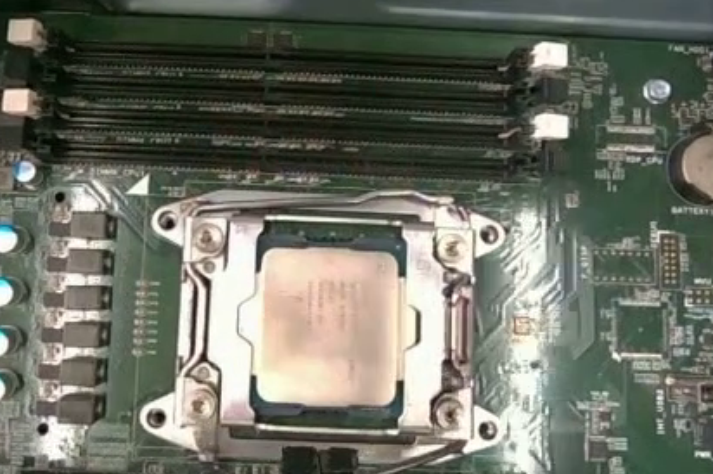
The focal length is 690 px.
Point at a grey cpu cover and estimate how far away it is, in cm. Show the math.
Position in the image: (213, 312)
Edge pixels: (179, 321), (473, 327)
Size in pixels = sqrt((473 - 179)^2 + (327 - 321)^2) = 294 px
Actual size: about 8.3 cm
Depth = focal length * actual size / size in pixels = 690 * 8.3 / 294 = 19.5 cm
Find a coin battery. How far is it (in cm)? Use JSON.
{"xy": [706, 161], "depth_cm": 20.1}
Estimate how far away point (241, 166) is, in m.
0.201
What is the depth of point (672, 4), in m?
0.193
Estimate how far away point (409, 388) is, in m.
0.189
